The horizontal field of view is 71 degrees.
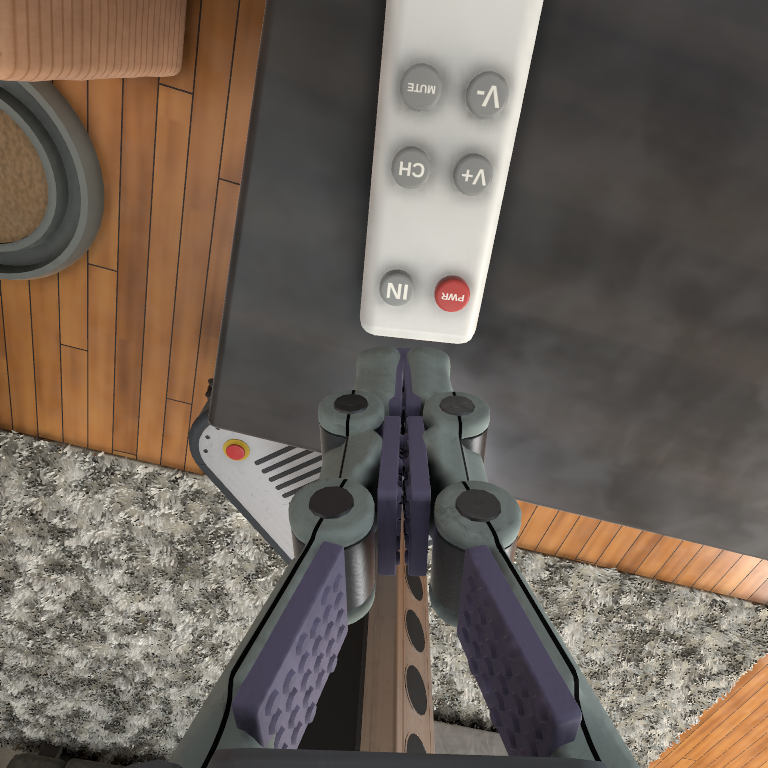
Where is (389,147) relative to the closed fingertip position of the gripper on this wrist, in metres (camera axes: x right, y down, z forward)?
(-0.003, -0.091, 0.050)

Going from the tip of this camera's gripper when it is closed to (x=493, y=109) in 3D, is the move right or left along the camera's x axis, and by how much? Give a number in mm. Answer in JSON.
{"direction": "right", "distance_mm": 31}

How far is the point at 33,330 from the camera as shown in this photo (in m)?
1.126

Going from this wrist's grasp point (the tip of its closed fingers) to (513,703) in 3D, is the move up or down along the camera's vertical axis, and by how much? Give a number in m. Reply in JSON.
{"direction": "down", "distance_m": 0.036}

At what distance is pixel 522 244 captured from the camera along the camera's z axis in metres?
0.225

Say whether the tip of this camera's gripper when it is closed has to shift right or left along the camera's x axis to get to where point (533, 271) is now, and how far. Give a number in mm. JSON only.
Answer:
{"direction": "right", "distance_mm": 59}

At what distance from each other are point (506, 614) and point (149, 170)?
1.066 meters

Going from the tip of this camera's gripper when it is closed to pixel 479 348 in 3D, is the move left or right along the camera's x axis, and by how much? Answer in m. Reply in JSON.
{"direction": "right", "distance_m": 0.040}

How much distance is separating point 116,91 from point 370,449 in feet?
3.389

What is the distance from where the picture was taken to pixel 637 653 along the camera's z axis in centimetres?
159.5

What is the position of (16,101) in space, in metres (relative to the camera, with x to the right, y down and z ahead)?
(-0.606, -0.466, 0.889)

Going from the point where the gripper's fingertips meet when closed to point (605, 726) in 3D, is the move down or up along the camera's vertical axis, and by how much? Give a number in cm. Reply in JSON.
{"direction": "down", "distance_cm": 3.6}

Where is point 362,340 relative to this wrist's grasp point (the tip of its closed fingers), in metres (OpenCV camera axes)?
(-0.015, -0.028, 0.110)

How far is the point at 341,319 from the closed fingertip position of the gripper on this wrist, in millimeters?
114

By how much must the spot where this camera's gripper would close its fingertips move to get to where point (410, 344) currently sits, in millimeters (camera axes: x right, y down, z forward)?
(7, -26, 111)

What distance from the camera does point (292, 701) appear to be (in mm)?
73

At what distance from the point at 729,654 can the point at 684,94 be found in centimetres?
186.6

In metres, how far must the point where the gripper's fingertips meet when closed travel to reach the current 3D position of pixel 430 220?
0.094

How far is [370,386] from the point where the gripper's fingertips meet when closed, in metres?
0.015

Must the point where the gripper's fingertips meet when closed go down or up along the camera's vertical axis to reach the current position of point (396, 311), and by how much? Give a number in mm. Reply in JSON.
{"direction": "up", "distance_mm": 37}
